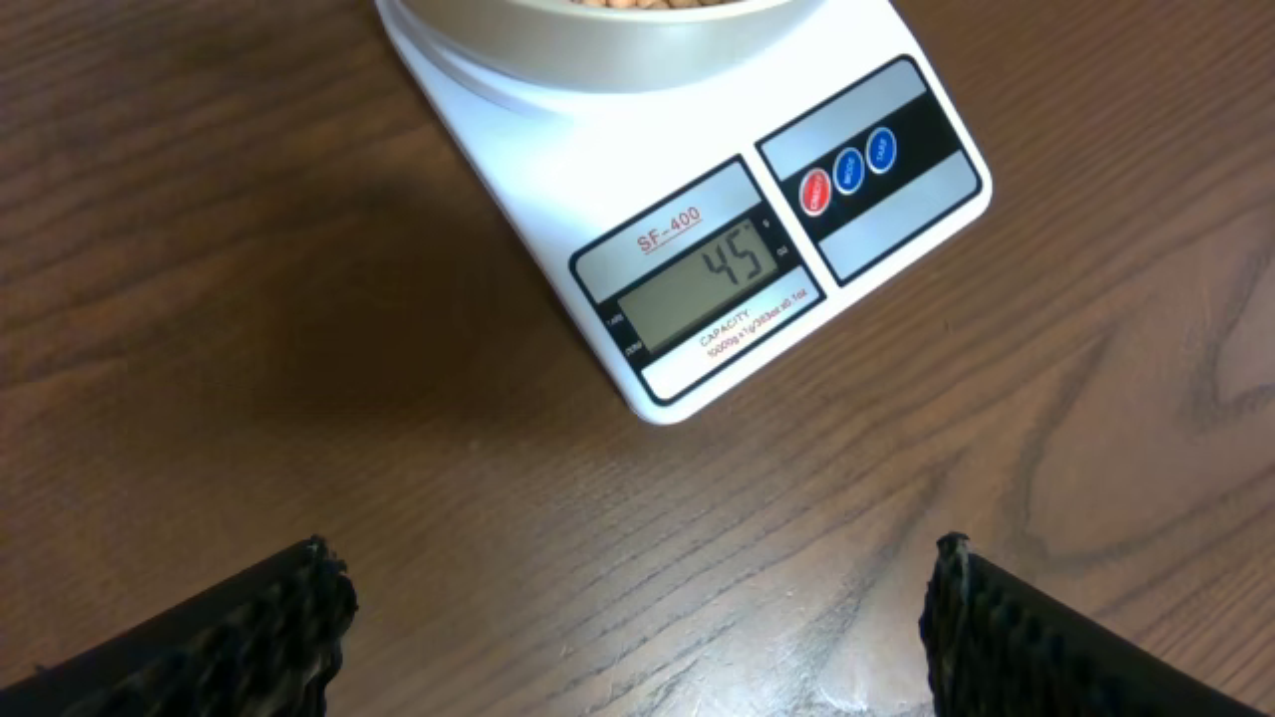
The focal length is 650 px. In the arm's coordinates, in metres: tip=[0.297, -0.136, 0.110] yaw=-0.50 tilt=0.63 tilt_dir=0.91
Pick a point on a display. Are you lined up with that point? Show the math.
Display: at (710, 277)
Going straight down, the gripper lands at: (595, 522)
Offset right in the picture ≈ 0.033 m
Offset up in the picture ≈ 0.079 m
Picture right, in the arm's axes = (cos(yaw), sin(yaw)) = (cos(-0.50), sin(-0.50)) = (0.878, -0.479)
Picture up, in the arm's axes = (-sin(yaw), cos(yaw)) = (0.479, 0.878)
Move = offset right · picture right + offset up · picture up = 0.033 · (0.878, -0.479) + 0.079 · (0.479, 0.878) = (0.067, 0.054) m
New position = tip + move = (0.297, -0.136) + (0.067, 0.054) = (0.364, -0.082) m
Distance to move = √(0.067² + 0.054²) = 0.086 m
Lined up (within 0.02 m)? 0.086 ≥ 0.02, so no
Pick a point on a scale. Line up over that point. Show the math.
Scale: at (720, 202)
Going straight down, the gripper lands at: (595, 522)
Offset right in the picture ≈ 0.036 m
Offset up in the picture ≈ 0.103 m
Picture right, in the arm's axes = (cos(yaw), sin(yaw)) = (cos(-0.50), sin(-0.50)) = (0.878, -0.479)
Picture up, in the arm's axes = (-sin(yaw), cos(yaw)) = (0.479, 0.878)
Move = offset right · picture right + offset up · picture up = 0.036 · (0.878, -0.479) + 0.103 · (0.479, 0.878) = (0.081, 0.073) m
New position = tip + move = (0.297, -0.136) + (0.081, 0.073) = (0.378, -0.063) m
Distance to move = √(0.081² + 0.073²) = 0.109 m
Lined up before the move (within 0.02 m)? 0.109 ≥ 0.02, so no
